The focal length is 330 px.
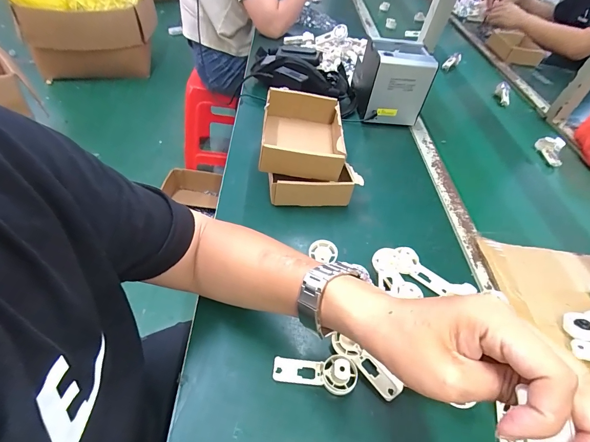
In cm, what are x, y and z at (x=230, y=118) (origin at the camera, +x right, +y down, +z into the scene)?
(-33.6, -53.4, 172.1)

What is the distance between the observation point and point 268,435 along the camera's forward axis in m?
0.336

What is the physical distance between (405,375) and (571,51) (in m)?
1.787

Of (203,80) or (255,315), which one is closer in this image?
(255,315)

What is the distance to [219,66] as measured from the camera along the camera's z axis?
1202 mm

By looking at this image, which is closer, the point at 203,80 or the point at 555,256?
the point at 555,256

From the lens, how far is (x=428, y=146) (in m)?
0.731

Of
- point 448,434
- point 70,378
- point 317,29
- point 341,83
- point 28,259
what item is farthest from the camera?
point 317,29

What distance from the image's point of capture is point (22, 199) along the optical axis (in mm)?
220

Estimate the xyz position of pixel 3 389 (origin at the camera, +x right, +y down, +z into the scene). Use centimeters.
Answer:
(-16.7, 9.6, 18.8)

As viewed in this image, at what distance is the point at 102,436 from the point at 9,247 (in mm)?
193

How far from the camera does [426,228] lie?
1.807 ft

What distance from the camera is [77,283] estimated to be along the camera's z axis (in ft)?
0.836

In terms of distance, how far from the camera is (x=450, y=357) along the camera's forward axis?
19.7 centimetres

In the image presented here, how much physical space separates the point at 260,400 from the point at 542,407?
268mm

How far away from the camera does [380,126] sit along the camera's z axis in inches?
29.62

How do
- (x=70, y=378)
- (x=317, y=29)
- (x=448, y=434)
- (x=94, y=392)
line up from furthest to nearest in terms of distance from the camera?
(x=317, y=29)
(x=448, y=434)
(x=94, y=392)
(x=70, y=378)

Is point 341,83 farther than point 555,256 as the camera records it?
Yes

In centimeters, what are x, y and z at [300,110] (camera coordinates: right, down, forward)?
(1.1, -20.8, 62.2)

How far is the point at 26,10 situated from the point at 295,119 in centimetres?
209.1

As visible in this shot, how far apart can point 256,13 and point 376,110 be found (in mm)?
550

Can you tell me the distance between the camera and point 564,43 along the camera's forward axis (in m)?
1.361

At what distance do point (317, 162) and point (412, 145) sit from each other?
0.332 m
